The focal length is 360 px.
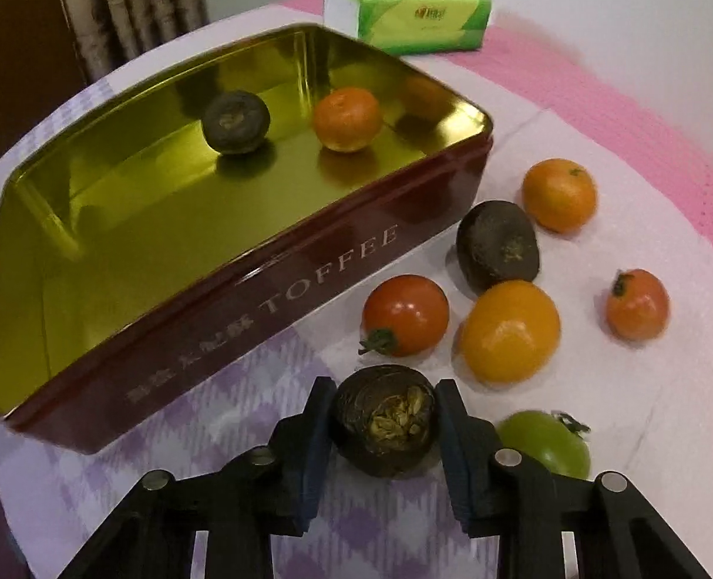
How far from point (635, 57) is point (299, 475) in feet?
1.423

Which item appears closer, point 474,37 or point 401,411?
point 401,411

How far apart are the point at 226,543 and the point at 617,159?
0.301 metres

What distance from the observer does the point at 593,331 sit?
13.8cm

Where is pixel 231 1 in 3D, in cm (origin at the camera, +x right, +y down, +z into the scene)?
(-35.1, -76.3, 69.3)

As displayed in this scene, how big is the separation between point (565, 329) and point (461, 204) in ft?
0.243

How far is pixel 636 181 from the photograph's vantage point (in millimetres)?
192

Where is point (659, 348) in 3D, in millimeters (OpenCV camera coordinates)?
(150, 29, 131)

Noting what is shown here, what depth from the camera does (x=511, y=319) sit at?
0.109 metres

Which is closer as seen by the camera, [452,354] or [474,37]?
[452,354]

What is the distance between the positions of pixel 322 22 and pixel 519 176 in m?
0.304

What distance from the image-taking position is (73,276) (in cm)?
16.0

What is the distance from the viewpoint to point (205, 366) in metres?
0.125

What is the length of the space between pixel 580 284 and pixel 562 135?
0.133 m

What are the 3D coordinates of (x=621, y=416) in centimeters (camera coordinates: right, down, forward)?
(11.2, 5.4, 11.8)

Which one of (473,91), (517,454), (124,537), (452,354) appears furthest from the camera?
(473,91)

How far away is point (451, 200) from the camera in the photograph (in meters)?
0.149

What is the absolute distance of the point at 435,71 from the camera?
0.838ft

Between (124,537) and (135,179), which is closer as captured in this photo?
(124,537)

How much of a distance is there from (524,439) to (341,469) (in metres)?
0.062

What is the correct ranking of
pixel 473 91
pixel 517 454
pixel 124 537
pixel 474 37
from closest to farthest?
pixel 124 537 < pixel 517 454 < pixel 473 91 < pixel 474 37

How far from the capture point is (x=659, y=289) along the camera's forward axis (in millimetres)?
118

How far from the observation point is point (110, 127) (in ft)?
0.579
